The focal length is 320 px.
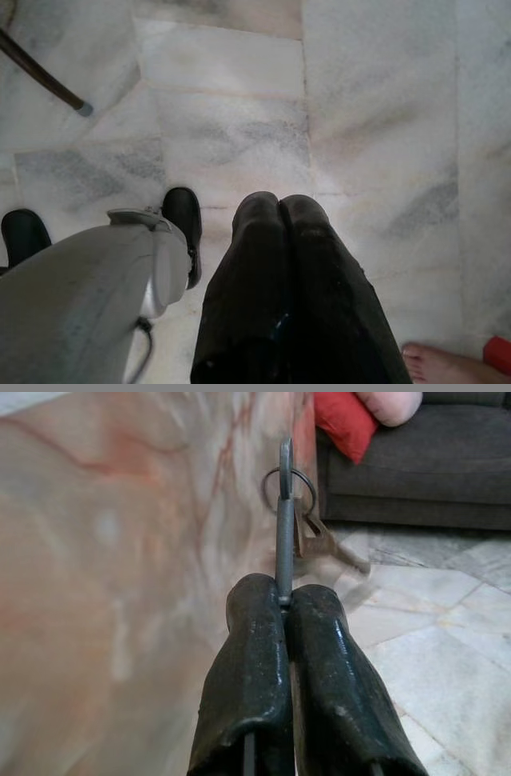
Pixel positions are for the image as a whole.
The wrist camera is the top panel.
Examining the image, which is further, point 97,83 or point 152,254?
point 97,83

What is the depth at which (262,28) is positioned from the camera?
0.60 m

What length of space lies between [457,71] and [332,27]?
27.1cm

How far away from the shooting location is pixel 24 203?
597 millimetres

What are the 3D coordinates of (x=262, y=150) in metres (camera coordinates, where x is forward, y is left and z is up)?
(0.627, -0.020, 0.076)

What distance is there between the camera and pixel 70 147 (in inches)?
23.33

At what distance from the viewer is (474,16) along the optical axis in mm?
637

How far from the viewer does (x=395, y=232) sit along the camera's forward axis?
665 mm

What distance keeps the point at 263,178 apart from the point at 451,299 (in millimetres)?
488

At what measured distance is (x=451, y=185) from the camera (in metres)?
0.67

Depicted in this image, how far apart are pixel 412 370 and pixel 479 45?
0.68 metres

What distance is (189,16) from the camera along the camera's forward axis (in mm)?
587

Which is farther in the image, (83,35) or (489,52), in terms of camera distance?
(489,52)

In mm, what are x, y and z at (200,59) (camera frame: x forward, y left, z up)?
(598, 95, 240)

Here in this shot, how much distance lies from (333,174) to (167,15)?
0.43 meters

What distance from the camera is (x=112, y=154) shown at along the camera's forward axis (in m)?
0.60

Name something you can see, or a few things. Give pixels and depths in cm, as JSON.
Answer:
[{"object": "floor", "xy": [376, 120], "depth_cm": 64.0}]

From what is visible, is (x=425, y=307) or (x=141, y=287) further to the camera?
(x=425, y=307)
